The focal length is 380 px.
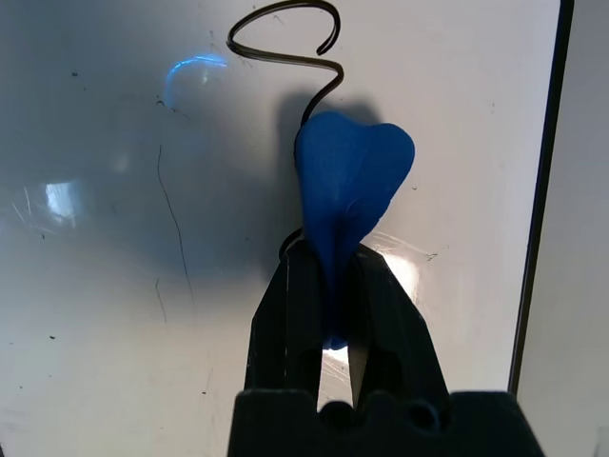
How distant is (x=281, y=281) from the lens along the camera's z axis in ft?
0.310

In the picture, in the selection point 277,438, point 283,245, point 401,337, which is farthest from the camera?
point 283,245

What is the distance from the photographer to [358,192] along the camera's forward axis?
107 mm

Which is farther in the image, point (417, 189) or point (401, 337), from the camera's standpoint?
point (417, 189)

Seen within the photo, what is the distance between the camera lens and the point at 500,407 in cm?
6.1

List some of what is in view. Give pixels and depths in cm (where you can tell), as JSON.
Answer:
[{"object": "black squiggle", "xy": [287, 58]}, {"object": "eraser", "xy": [351, 190], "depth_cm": 10.7}]

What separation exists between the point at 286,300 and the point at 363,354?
2.1 centimetres

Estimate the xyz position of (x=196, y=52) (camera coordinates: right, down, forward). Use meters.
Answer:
(-0.028, -0.047, 0.101)

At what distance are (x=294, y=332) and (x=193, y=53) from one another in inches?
3.05

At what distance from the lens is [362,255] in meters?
0.105

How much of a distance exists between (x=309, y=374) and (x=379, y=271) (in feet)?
0.112

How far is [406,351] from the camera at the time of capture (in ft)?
0.246

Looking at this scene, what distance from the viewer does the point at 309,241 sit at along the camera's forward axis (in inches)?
4.19

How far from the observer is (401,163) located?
0.108 metres

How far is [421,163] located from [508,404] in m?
0.084

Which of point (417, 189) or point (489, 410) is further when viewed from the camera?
point (417, 189)

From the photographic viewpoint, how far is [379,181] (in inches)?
4.23

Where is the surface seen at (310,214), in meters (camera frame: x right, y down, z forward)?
(0.003, -0.004, 0.106)
